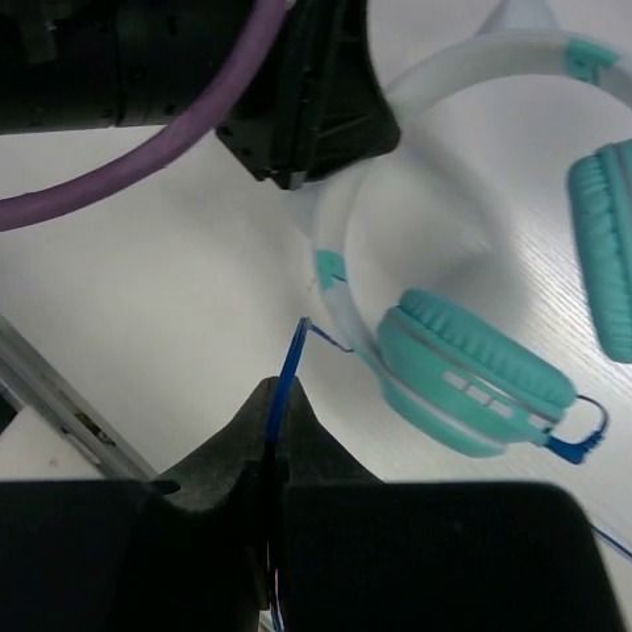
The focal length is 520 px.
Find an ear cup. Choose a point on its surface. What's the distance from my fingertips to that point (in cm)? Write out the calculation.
Where the fingertips would meet: pixel (280, 387), depth ≈ 14.9 cm
Ear cup: pixel (441, 323), depth ≈ 21.5 cm
Forward = object depth - fingertip depth = 21.5 - 14.9 = 6.6 cm
Right of the fingertips ≈ 6.4 cm
Down from the fingertips ≈ -1.8 cm
Straight-line distance = sqrt(forward^2 + right^2 + down^2) = sqrt(6.6^2 + 6.4^2 + (-1.8)^2) = 9.4 cm
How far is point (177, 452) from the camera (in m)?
0.40
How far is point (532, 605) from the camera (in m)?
0.03
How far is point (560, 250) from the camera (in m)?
0.35
